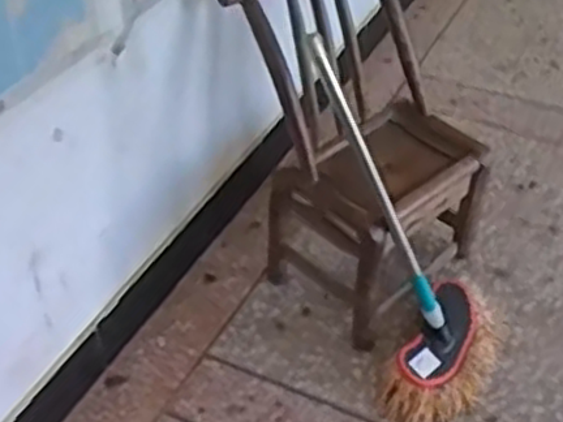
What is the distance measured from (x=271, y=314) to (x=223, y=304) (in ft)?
0.369

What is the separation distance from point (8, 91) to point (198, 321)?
2.291 ft

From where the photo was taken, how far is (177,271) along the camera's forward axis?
6.019ft

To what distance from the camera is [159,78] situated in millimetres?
1576

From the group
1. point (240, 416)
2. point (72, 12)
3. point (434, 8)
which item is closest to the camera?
point (72, 12)

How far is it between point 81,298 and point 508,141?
1.192 meters

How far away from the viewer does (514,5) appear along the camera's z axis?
2.783m

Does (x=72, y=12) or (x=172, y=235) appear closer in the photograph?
(x=72, y=12)

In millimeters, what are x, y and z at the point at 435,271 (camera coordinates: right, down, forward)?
(323, 125, 1789)

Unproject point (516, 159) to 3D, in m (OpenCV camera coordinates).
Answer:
(0.597, -0.130, 2.143)

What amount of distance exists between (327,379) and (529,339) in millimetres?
420

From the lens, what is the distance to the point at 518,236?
193.0 centimetres

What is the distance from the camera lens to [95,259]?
153.6 cm

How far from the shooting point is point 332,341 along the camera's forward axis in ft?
5.661

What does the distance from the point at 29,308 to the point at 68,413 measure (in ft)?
1.013

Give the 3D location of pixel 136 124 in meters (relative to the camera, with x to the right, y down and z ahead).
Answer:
(-0.255, -0.155, 1.548)

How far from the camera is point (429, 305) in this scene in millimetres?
1632

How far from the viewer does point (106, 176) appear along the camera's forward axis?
59.31 inches

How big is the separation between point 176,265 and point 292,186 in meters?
0.323

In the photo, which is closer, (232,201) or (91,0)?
(91,0)

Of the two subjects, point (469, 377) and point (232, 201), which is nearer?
point (469, 377)

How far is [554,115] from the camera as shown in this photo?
89.44 inches

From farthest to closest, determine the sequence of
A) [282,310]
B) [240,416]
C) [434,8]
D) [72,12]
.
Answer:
[434,8], [282,310], [240,416], [72,12]
